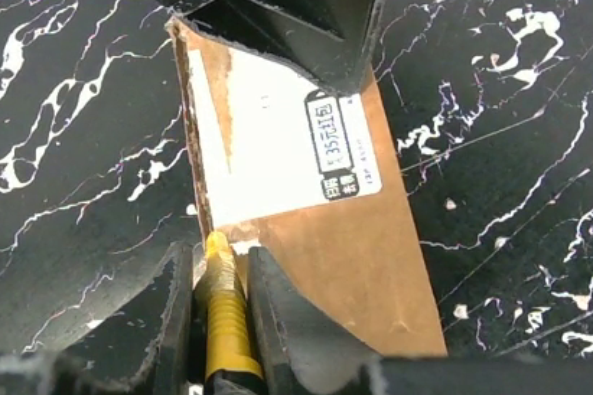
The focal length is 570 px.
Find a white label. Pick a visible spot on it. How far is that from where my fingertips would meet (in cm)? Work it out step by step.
Where the fingertips would meet: pixel (221, 257), depth ≈ 14.9 cm
White label: pixel (297, 152), depth ≈ 20.8 cm
Forward = object depth − fingertip depth = 20.8 − 14.9 = 5.9 cm
Right of the fingertips ≈ 2.7 cm
Down from the fingertips ≈ -3.1 cm
Distance = √(forward² + right² + down²) = √(5.9² + 2.7² + (-3.1)²) = 7.2 cm
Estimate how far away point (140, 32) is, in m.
0.331
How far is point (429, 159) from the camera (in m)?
0.271
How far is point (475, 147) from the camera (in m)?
0.267
